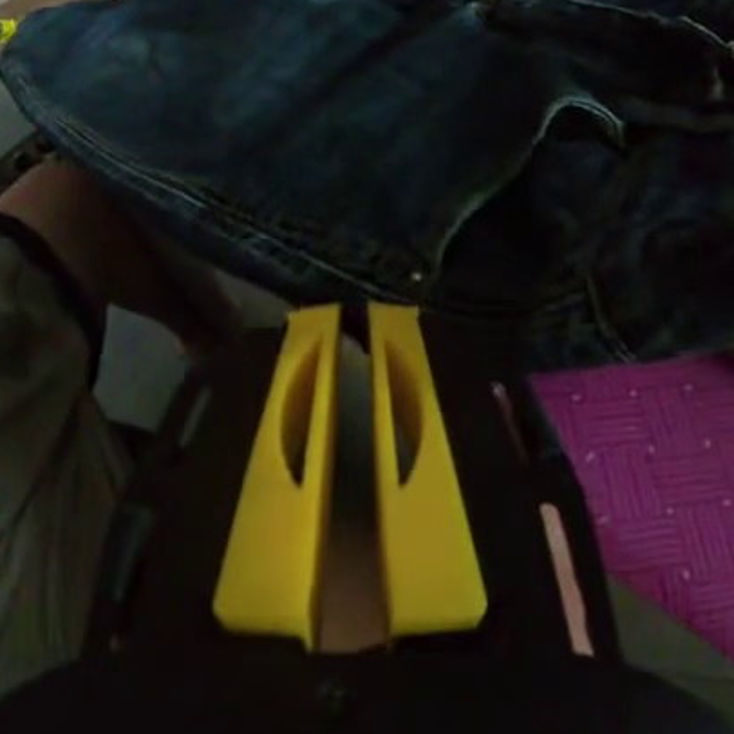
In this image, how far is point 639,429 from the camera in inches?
6.59

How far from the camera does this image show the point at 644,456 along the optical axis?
163 millimetres

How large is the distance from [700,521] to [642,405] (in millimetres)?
46

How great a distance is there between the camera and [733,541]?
14.0 centimetres

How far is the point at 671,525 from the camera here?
149mm

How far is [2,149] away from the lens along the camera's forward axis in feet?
6.769

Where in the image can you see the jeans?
(395, 98)

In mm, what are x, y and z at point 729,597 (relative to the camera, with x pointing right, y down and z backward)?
(115, 76, -133)

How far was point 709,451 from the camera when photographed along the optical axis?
0.157m

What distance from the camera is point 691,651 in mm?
133

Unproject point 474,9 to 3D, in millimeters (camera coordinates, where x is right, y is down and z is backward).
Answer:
(71, -228, -278)

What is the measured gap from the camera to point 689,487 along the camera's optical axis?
0.503ft
